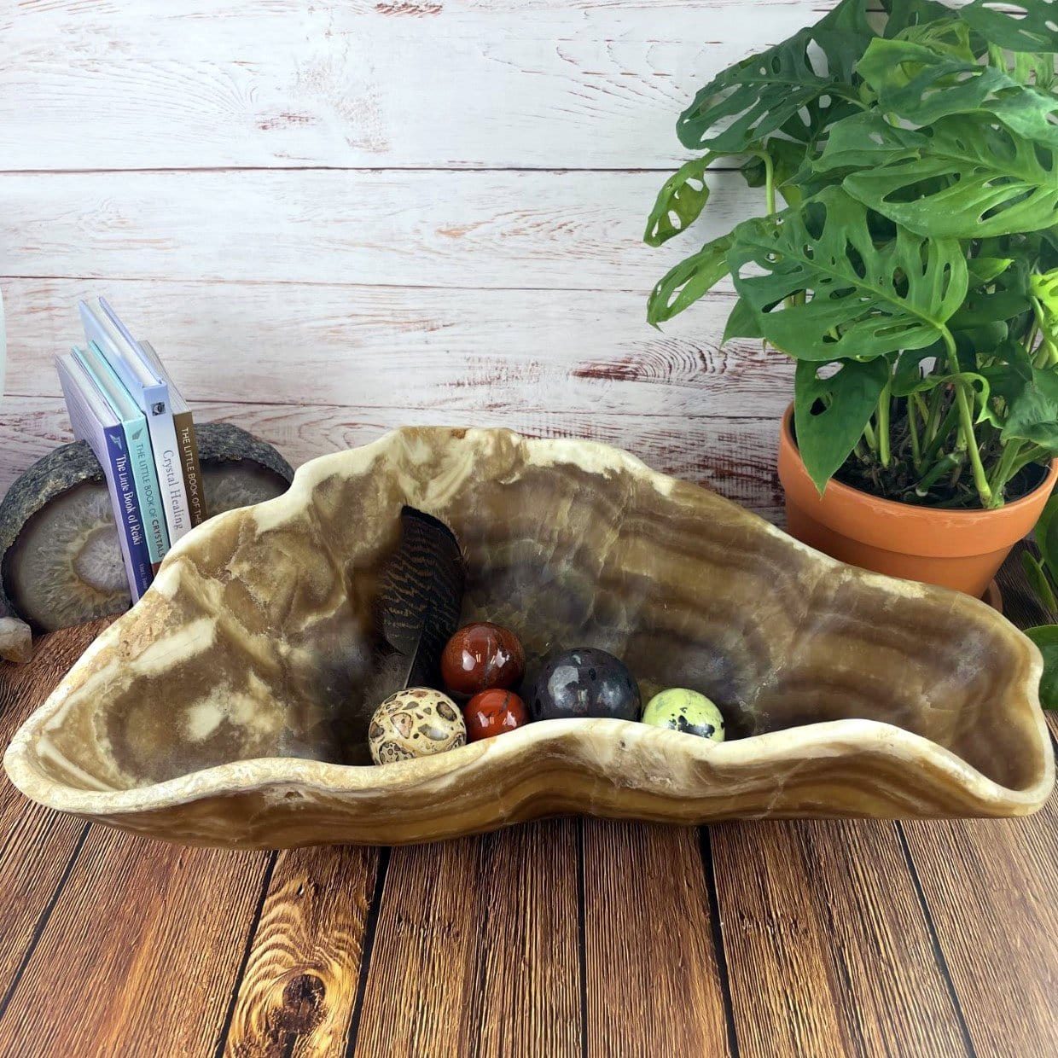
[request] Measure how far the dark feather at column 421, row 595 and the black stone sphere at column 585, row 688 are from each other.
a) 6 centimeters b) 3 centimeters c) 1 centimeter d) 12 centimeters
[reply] d
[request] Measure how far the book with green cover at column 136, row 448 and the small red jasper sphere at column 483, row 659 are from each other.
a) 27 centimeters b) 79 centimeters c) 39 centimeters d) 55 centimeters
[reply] a
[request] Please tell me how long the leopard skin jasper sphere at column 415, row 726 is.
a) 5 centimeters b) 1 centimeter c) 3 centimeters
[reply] a
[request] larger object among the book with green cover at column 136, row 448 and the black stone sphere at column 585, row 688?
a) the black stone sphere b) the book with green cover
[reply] b
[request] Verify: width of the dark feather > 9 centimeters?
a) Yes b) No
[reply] b
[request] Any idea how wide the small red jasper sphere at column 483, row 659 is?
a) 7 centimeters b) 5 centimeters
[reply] b
